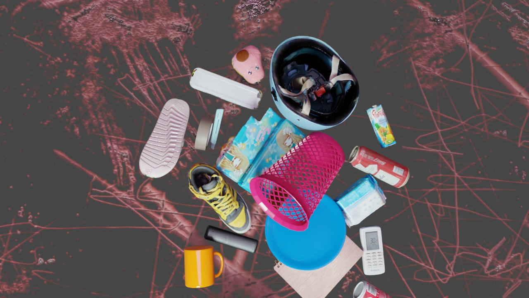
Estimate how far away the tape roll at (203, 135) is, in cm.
104.3
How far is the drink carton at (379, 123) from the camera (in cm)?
112.5
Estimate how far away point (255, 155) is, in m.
1.032
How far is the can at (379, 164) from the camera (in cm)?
109.9
